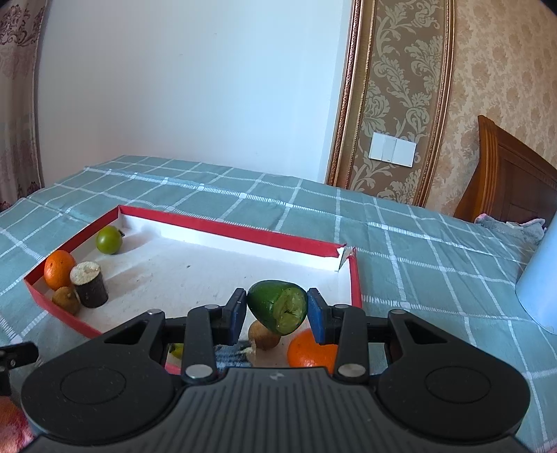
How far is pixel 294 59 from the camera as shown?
2.307 ft

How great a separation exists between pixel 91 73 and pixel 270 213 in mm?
890

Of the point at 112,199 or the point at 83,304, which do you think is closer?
the point at 83,304

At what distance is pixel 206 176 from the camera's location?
0.562 m

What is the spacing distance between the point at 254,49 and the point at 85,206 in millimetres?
677

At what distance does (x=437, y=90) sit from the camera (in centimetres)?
67.5

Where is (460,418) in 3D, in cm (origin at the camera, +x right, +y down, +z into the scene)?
(3.8, 3.8, 3.3)

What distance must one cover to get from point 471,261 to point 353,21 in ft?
2.363

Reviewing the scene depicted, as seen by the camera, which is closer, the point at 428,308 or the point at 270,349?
the point at 270,349

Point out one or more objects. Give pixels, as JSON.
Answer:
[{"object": "tan-brown small fruit", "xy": [263, 335]}]

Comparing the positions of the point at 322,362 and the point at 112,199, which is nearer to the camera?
the point at 322,362

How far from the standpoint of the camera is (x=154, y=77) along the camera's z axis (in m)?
0.695

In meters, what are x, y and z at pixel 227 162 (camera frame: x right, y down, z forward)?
(-0.166, -0.236, 0.856)

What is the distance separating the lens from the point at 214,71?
709 mm

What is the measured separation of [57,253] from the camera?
19.5cm

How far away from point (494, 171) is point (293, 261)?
995mm

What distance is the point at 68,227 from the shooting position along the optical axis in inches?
12.18

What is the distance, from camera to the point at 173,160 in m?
0.655
